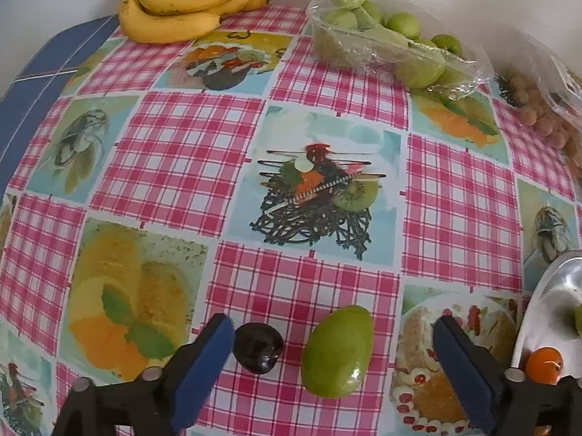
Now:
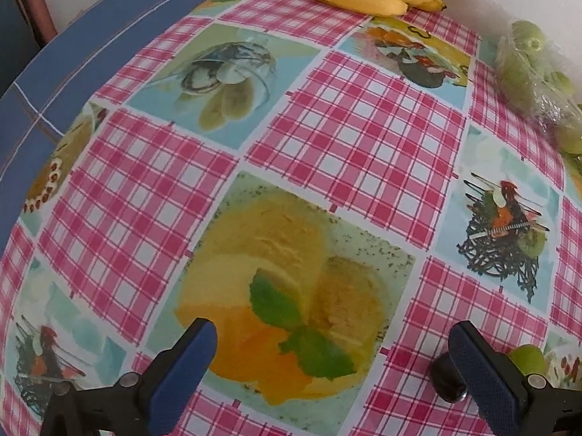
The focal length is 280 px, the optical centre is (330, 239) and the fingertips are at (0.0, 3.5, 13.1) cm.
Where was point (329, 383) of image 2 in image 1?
[160, 362]
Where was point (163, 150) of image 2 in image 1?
[47, 217]
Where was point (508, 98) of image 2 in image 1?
[328, 61]
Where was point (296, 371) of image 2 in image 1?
[138, 356]
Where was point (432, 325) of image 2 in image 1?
[234, 302]
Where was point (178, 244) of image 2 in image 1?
[63, 280]
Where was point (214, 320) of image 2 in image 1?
[88, 328]
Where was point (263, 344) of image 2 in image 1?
[115, 338]
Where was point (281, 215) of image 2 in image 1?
[111, 241]
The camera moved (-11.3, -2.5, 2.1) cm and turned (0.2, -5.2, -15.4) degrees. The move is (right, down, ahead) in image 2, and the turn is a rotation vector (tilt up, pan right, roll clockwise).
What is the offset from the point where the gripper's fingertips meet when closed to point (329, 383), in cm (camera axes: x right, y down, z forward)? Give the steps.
In image 1: (160, 362)
Lens distortion: too large to triangulate
Depth by eye ≈ 13.3 cm
Right of the camera ≈ -0.1 cm
Down from the camera ≈ 7.6 cm
Offset = (right, down, depth) - fingertips = (-0.1, 7.6, 13.3) - (0.0, 3.5, 13.1) = (-0.1, 4.1, 0.2) cm
Between the fingers? no
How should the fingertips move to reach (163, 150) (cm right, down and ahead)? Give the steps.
In image 1: (47, 217)
Lens distortion: too large to triangulate
Depth by eye ≈ 15.0 cm
Right of the camera ≈ -10.8 cm
Down from the camera ≈ -5.7 cm
Offset = (right, down, depth) - fingertips = (-10.8, -5.7, 15.0) - (0.0, 3.5, 13.1) = (-10.8, -9.2, 1.9) cm
Between the fingers? no
